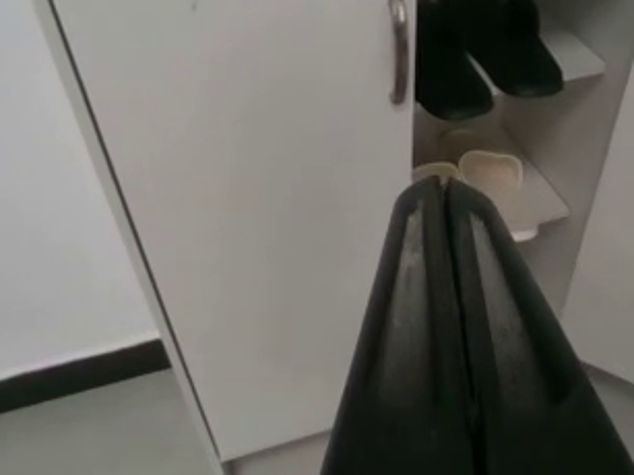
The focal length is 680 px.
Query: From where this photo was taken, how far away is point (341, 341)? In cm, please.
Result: 77.9 centimetres
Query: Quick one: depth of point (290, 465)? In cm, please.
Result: 102.3 centimetres
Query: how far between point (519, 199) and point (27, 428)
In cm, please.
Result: 83.9 centimetres
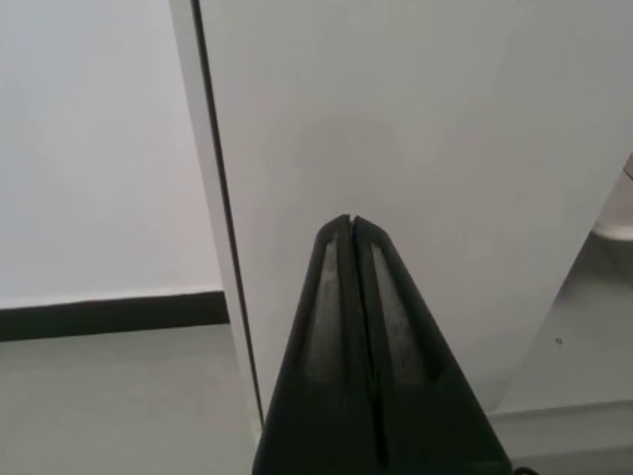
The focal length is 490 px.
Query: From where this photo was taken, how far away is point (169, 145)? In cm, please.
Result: 58.1 centimetres
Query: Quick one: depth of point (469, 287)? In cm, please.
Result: 36.0 centimetres
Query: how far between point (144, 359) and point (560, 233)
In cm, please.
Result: 62.7 centimetres
